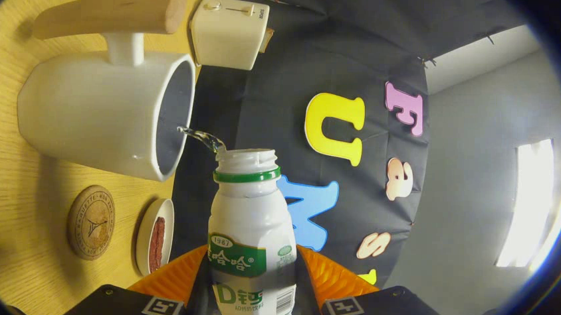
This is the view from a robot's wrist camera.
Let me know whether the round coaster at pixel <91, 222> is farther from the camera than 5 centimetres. Yes.
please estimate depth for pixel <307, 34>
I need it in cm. 82.5 centimetres.
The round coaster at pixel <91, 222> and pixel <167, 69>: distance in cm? 16.2 centimetres.
